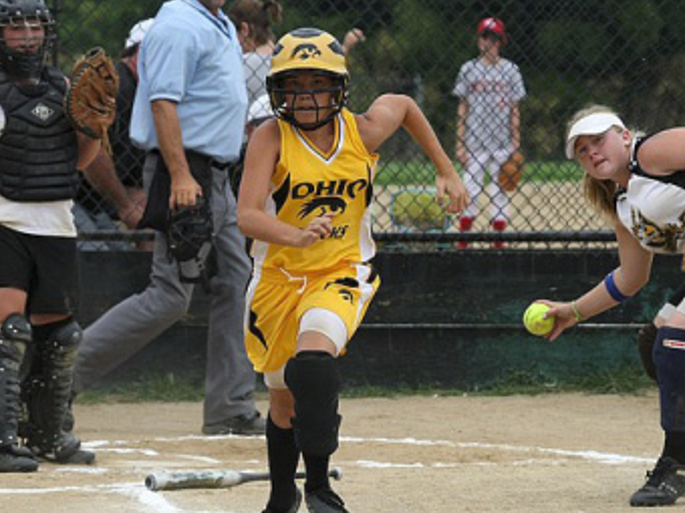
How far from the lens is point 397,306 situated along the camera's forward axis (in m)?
22.1

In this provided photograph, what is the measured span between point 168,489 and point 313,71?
2734 mm

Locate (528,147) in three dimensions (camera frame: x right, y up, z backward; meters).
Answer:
(1.42, 0.83, -30.11)

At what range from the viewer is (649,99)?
2958cm

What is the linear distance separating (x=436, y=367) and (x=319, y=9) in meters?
17.2

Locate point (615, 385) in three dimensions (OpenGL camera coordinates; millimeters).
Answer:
(1519, -718, -21965)

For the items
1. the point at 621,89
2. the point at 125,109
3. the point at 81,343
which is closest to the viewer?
the point at 81,343

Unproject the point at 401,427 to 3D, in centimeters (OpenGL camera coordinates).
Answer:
(29, -83, -1920)

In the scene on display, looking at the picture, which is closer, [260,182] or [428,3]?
[260,182]

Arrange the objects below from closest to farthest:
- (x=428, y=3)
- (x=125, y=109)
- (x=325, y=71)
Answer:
(x=325, y=71) < (x=125, y=109) < (x=428, y=3)

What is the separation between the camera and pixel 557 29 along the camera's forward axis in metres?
29.1

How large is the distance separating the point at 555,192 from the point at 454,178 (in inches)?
496

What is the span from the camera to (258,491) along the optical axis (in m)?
15.4

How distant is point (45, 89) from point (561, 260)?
583cm

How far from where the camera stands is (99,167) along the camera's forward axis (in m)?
17.7

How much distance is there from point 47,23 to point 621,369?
6275 millimetres

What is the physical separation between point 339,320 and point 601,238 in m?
9.71

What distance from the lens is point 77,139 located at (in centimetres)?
1703

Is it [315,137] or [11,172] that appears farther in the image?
[11,172]

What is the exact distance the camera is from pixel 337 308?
12265 millimetres

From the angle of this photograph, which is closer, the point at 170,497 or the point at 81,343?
the point at 170,497

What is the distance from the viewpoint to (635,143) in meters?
14.7

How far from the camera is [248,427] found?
61.6 ft
